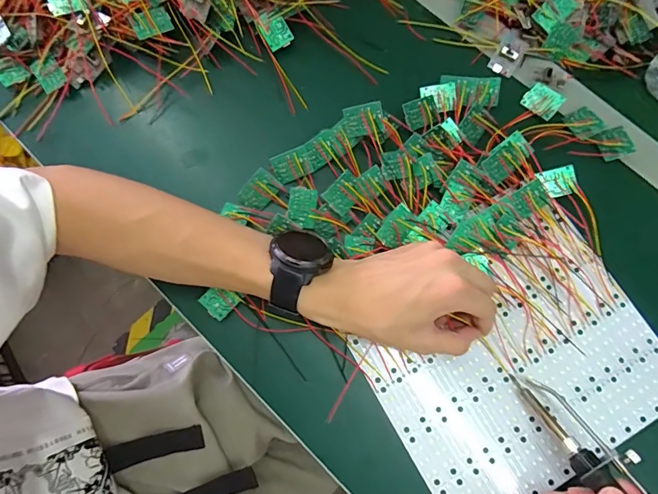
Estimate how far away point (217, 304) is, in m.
0.356
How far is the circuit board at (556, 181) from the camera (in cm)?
38.3
